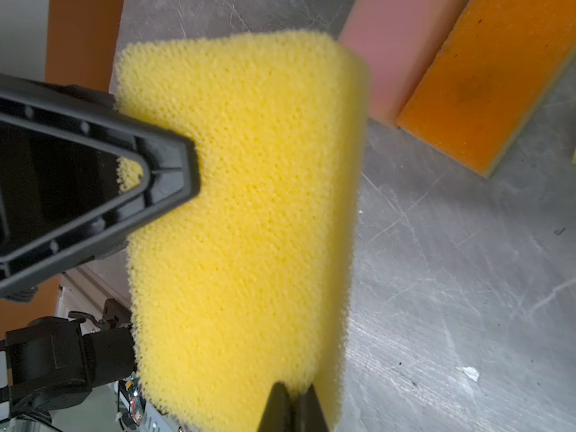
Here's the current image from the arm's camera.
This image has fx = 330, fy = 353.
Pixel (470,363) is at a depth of 22.0 cm.
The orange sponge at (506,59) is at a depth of 19.8 cm.
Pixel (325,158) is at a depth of 7.8 cm.
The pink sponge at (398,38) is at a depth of 23.1 cm.
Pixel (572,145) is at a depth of 19.3 cm.
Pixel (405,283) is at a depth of 24.9 cm.
